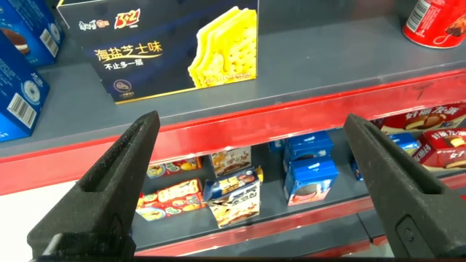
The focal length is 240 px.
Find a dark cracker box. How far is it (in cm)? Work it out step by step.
Location: (174, 47)
Opposite edges: (84, 52), (257, 52)
Size in pixels = 257 - 84 = 173 px
Real size ≈ 15.8 cm
Depth = focal length * real size / size in pixels = 240 * 15.8 / 173 = 21.9 cm
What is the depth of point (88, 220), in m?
0.068
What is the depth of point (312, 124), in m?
0.267
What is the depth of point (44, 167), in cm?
23.0
